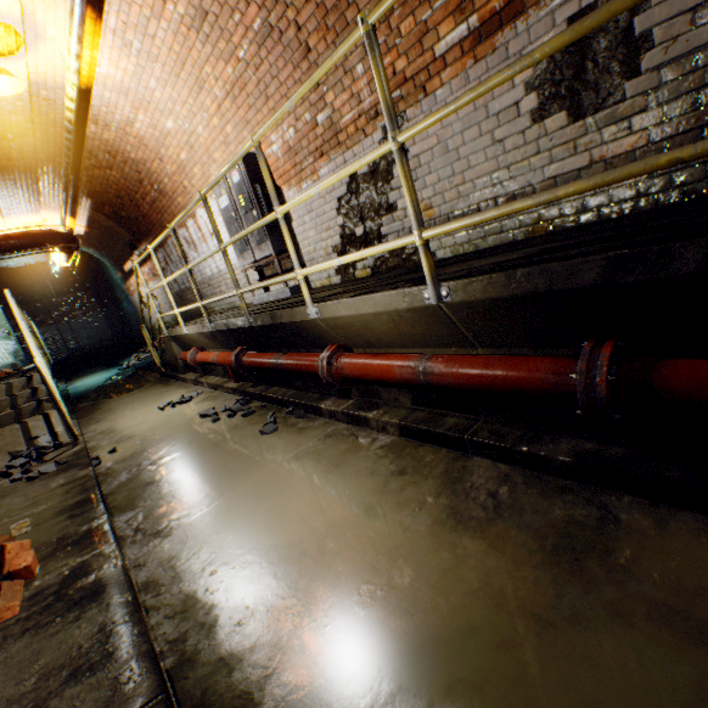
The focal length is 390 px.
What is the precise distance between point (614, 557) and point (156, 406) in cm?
602

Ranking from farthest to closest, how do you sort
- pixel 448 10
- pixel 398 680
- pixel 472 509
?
pixel 448 10
pixel 472 509
pixel 398 680

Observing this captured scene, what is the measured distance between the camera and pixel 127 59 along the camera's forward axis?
5.02 metres

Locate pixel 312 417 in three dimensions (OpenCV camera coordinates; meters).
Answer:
(-0.37, 0.57, 3.54)

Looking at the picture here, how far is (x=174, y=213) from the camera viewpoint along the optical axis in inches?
323

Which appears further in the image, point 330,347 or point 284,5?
point 284,5

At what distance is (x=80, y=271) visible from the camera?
18443 millimetres

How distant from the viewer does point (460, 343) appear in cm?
231

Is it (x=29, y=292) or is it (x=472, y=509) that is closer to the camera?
(x=472, y=509)

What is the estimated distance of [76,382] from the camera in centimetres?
1337

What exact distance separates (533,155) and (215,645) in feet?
10.9

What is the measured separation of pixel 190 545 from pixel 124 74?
6148 millimetres

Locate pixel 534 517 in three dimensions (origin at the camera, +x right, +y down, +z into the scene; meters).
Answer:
(0.77, 0.69, 1.63)

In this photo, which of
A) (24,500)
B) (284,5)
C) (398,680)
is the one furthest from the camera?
(284,5)

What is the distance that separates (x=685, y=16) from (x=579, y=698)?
297 cm

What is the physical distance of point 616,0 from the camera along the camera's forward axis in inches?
42.8

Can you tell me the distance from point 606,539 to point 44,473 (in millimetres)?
4649

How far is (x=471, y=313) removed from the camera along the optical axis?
1986 millimetres

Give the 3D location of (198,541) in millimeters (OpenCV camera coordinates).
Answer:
(-872, 1060, 2240)

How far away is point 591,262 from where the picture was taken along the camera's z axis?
1423mm

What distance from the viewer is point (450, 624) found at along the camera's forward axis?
1.31 metres

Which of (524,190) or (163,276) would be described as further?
(163,276)

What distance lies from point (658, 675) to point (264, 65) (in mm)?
5380
